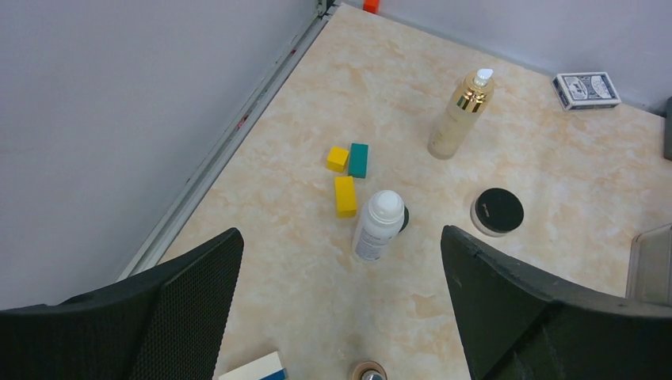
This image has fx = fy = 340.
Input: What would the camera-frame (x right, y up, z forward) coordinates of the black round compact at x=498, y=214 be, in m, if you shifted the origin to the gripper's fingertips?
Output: 0.206, -0.012, 0.299
